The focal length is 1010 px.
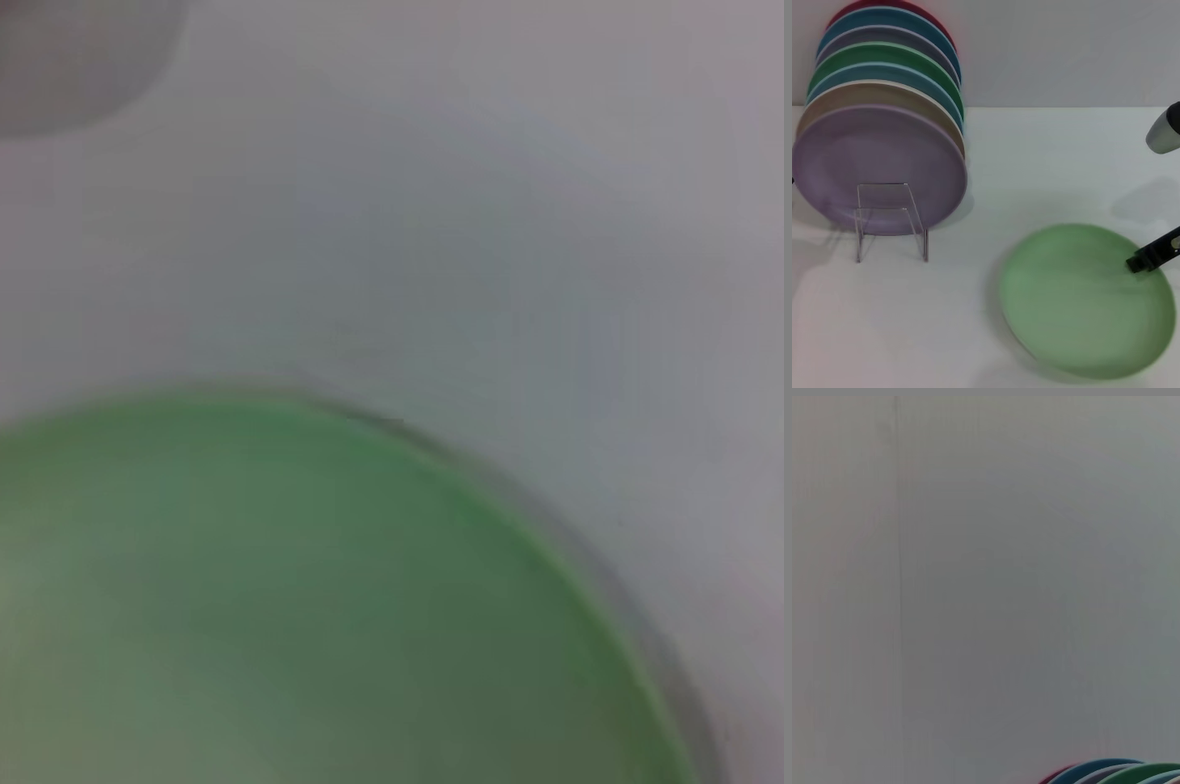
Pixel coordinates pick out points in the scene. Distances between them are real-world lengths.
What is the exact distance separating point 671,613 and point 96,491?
5.37 inches

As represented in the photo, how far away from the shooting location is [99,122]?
27.4 centimetres

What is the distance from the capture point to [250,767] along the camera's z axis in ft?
0.757

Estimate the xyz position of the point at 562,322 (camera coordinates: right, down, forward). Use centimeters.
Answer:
(4.1, -1.7, 24.3)

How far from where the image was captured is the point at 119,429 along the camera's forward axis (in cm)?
24.7

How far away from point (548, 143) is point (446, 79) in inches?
1.30

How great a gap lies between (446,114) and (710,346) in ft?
0.296

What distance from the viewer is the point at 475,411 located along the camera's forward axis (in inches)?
9.41

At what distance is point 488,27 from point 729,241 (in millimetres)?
87

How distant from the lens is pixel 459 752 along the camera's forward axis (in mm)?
223

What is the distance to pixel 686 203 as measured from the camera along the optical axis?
0.249 meters

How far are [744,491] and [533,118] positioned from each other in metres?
0.108

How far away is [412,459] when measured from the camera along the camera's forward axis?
23.5 centimetres

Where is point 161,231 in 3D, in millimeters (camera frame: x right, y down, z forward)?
(-59, -41, 263)

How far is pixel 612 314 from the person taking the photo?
0.242m

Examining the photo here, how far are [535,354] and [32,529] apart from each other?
12.8 centimetres

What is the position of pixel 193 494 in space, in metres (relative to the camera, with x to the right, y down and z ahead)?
(-0.047, 0.024, 0.242)

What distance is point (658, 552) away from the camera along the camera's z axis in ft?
0.737
